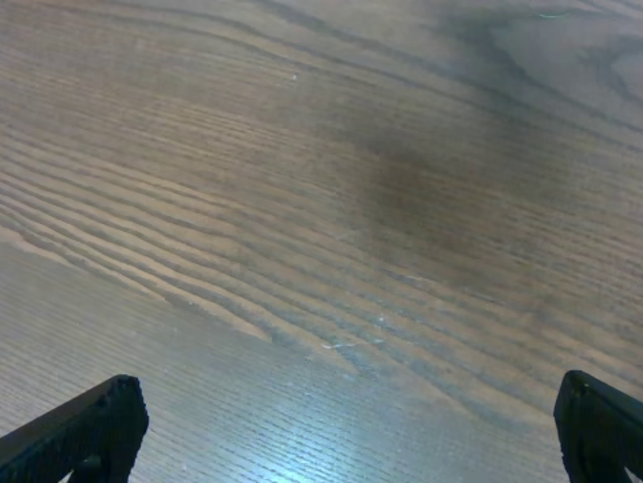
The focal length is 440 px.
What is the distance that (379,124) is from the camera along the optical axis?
0.997 feet

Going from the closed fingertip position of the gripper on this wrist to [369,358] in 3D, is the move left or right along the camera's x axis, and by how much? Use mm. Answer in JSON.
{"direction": "right", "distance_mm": 27}

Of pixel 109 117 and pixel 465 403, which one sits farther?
pixel 109 117

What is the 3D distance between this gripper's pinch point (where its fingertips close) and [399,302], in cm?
18.8

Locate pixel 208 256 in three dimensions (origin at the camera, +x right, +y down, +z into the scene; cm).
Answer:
(-7.7, 1.1, 30.3)

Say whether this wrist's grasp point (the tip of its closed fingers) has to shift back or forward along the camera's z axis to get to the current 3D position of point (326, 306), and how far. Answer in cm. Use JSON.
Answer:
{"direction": "forward", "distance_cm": 18.8}

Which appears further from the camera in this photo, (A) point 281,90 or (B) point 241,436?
(A) point 281,90

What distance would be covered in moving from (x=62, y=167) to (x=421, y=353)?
294 mm

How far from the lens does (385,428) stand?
0.263 meters

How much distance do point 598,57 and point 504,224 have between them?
0.137m

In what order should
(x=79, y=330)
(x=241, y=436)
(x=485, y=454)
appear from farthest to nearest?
1. (x=79, y=330)
2. (x=241, y=436)
3. (x=485, y=454)

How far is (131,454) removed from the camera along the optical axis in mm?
93

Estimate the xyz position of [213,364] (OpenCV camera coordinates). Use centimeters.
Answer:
(-7.0, 8.0, 28.7)

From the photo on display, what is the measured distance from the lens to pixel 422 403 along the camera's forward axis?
0.263m

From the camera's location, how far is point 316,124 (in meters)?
0.311

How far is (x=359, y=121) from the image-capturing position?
30.6 cm

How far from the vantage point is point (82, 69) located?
1.151ft

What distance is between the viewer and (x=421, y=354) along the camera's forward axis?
0.881ft

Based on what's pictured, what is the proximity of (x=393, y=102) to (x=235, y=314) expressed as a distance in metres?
0.182

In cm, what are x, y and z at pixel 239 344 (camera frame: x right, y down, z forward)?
(-5.4, 6.7, 28.7)

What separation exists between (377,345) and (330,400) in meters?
0.045

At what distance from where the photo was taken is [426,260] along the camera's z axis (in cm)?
28.0

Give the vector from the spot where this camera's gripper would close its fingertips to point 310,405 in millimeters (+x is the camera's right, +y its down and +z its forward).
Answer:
(-10, 69, 177)

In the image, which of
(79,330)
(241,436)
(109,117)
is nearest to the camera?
(241,436)

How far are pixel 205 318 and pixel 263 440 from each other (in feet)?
0.283

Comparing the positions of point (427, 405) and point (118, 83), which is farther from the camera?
point (118, 83)

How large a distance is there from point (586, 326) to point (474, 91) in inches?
6.70
